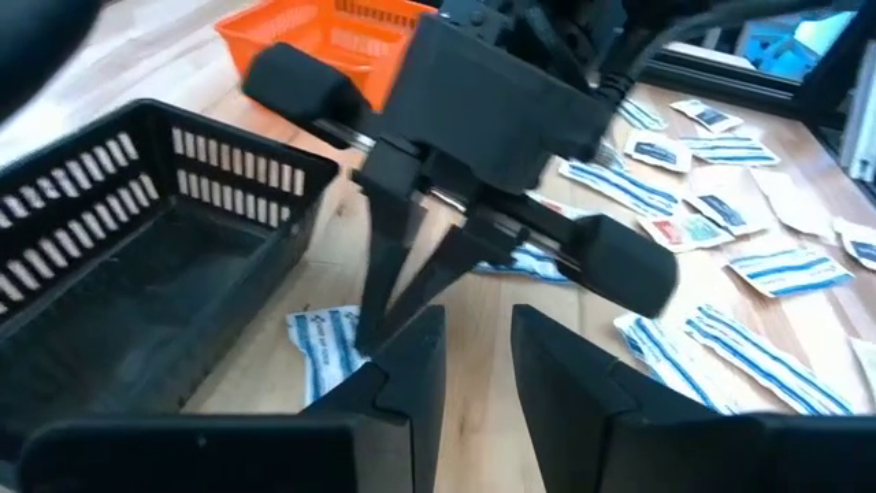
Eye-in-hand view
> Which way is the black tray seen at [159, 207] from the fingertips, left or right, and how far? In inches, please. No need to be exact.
left 7
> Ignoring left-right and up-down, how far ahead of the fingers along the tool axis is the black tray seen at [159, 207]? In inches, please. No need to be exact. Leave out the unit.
6
